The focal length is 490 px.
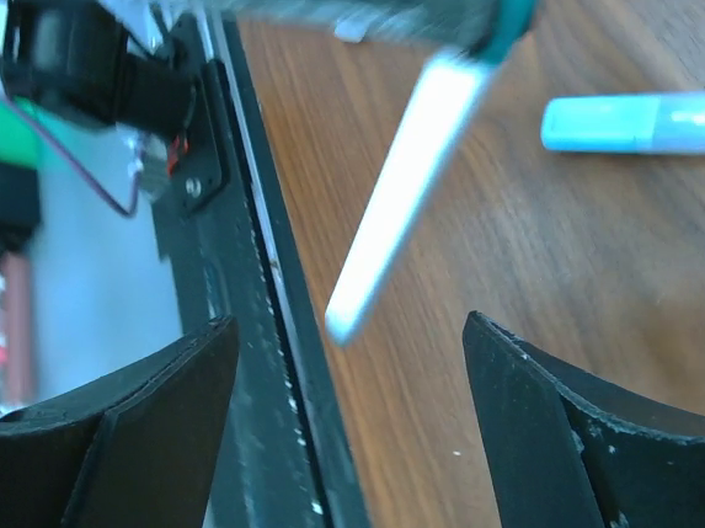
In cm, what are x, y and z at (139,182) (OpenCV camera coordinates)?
(-21.7, -8.3, 49.3)

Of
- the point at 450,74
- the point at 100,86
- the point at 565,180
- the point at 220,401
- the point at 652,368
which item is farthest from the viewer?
the point at 100,86

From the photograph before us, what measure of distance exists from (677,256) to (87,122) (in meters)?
0.395

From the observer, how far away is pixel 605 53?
222mm

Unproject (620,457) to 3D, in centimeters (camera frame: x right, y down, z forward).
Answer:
(3.5, 2.6, 6.3)

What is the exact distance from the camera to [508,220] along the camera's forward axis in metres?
0.244

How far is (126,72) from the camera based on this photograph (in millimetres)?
377

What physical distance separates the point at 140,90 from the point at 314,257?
0.209 meters

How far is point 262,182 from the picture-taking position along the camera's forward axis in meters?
0.378

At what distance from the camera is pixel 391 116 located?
11.82 inches

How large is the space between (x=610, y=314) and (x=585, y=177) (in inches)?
2.49

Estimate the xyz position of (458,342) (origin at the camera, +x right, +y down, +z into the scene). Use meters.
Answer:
(0.056, 0.041, 0.255)

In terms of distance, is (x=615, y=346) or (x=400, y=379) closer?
(x=615, y=346)

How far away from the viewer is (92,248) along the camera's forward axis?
1.822 ft

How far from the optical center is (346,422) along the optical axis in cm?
29.8

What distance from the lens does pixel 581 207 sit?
8.72 inches

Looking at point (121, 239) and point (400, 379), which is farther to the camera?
point (121, 239)

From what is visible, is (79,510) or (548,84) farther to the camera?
(548,84)

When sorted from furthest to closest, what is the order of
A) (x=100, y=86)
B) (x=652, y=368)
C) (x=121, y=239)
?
(x=121, y=239) → (x=100, y=86) → (x=652, y=368)

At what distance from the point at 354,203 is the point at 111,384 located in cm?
23.5

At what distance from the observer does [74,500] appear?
6.4cm

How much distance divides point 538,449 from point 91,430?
77mm

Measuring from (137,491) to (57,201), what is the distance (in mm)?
676
